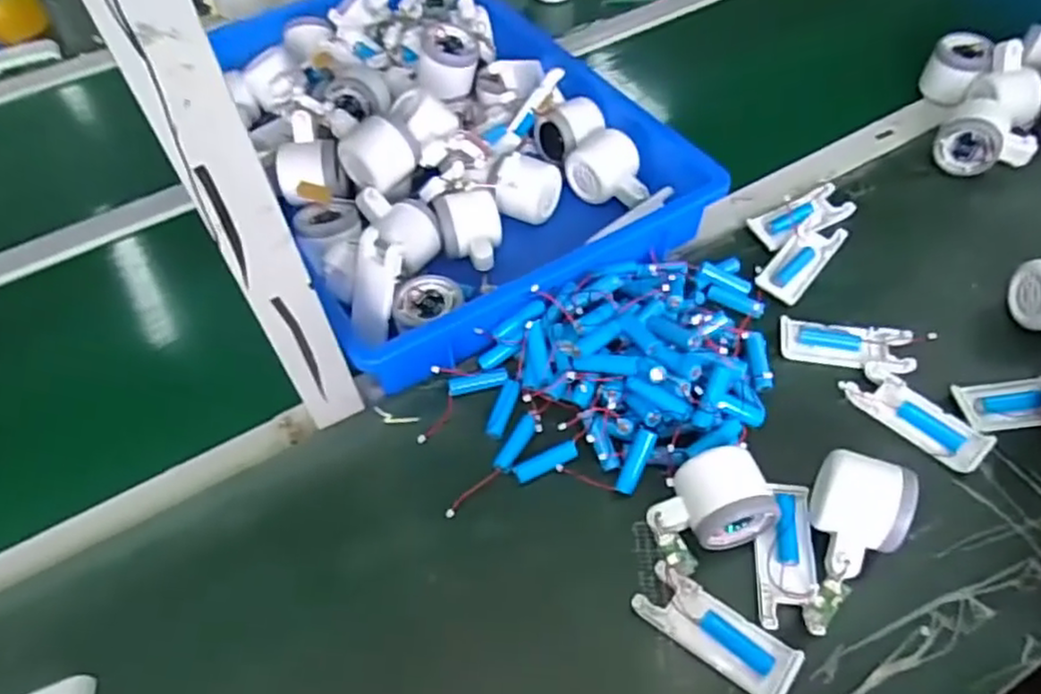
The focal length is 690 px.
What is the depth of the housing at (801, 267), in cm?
61.5
